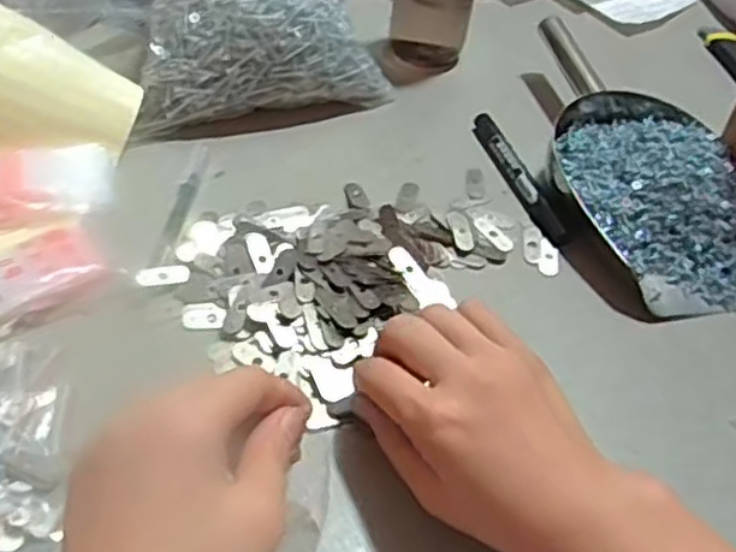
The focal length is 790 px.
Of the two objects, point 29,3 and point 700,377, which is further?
point 29,3

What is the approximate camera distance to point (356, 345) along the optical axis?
45.1cm

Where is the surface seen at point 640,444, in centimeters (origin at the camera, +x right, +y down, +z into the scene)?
(14.5, 8.7, 45.0)

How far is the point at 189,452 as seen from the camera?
0.995 feet

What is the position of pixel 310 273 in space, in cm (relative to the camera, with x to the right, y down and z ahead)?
(-3.5, -0.3, 47.6)

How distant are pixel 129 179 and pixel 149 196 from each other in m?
0.022

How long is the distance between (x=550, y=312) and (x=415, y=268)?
8.6 cm

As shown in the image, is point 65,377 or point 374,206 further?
point 374,206

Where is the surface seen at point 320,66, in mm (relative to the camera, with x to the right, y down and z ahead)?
(-36, -156, 571)

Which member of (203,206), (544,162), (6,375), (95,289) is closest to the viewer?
(6,375)

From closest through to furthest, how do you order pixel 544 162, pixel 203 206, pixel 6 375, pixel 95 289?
pixel 6 375 → pixel 95 289 → pixel 203 206 → pixel 544 162

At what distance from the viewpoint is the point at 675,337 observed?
0.501 metres

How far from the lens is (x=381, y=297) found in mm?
471

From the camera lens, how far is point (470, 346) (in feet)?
1.243

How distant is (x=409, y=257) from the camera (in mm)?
500

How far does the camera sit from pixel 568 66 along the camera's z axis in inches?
24.25

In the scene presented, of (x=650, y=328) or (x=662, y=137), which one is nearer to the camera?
(x=650, y=328)

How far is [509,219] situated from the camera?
1.798 ft

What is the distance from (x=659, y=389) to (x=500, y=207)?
0.155 metres

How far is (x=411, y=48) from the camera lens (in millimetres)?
662

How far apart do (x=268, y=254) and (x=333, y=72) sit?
0.172 meters

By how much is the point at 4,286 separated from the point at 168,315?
9.3cm

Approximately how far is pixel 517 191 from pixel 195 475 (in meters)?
0.338
